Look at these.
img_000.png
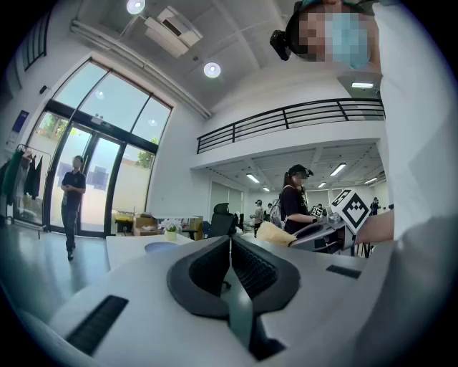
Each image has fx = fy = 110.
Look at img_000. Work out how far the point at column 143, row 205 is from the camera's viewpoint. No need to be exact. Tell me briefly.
Depth: 2.4 metres.
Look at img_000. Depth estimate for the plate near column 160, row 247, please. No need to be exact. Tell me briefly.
Roughly 0.6 metres from the viewpoint.
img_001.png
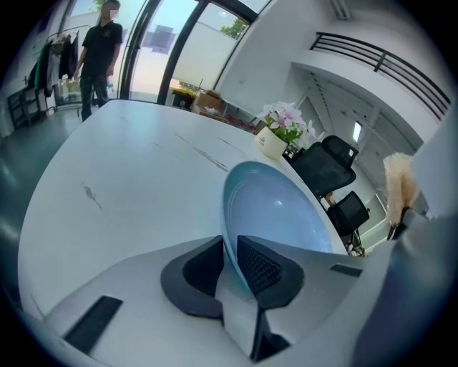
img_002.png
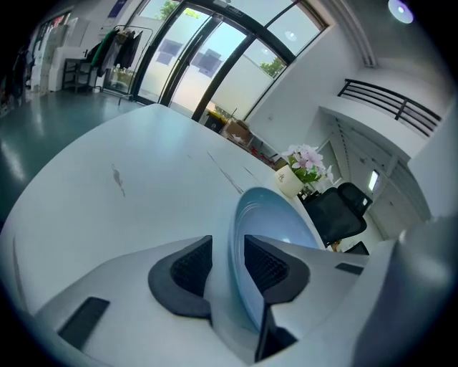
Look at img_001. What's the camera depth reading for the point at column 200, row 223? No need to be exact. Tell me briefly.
Maybe 0.1 metres.
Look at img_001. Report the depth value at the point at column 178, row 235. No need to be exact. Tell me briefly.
The point at column 178, row 235 sits about 0.1 metres away.
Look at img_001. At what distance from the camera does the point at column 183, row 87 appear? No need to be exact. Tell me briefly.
Close to 1.6 metres.
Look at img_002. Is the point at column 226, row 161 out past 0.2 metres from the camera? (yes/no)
Yes.
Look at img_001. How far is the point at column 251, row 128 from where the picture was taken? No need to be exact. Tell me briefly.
Depth: 2.1 metres.
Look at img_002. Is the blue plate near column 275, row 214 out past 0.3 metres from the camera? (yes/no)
No.
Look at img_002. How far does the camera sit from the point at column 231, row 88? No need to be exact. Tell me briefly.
About 1.8 metres.
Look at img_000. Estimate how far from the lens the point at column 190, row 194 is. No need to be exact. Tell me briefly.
Looks like 3.5 metres.
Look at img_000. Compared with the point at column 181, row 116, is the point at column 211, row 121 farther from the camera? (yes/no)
Yes.
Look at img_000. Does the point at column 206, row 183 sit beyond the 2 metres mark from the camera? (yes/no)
Yes.
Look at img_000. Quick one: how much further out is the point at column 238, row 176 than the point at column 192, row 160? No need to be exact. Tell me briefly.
Roughly 1.2 metres.
